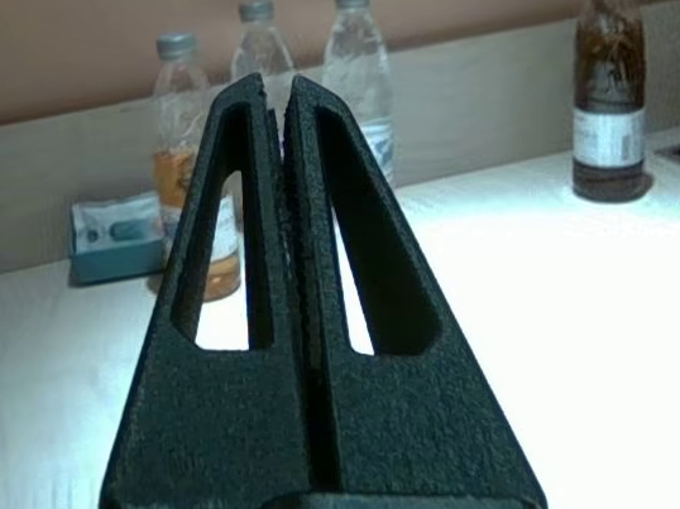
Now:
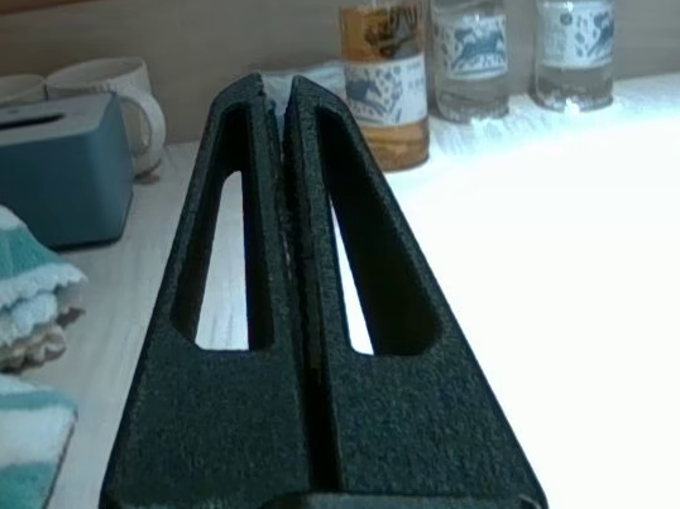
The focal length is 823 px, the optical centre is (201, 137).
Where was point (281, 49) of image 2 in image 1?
[101, 179]
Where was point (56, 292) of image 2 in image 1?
out of view
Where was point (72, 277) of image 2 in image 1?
out of view
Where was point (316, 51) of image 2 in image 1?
[136, 179]
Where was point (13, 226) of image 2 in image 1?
out of view
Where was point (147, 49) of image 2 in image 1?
out of view
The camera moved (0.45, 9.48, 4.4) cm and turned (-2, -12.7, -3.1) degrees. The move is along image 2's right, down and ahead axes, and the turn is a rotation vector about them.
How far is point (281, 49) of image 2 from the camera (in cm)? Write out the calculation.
Same point in image 1: (101, 179)
Lens distortion: small
With the camera's turn undone = (101, 179) rotated by (2, 12.7, 3.1) degrees = (283, 150)
Parallax in y = 150 - 49 = 101 px
Pixels from centre = 150 - 137 = 13 px
Depth = (focal length × move down - pixels from centre × move ahead) / parallax = (823 × 9.48 - 13 × 4.4) / 101 = (7802.04 - 57.2) / 101 = 7744.84 / 101 = 76.7 cm
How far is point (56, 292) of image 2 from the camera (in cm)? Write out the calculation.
Same point in image 1: out of view, so can't triangulate
Estimated depth ≈ 50.1 cm
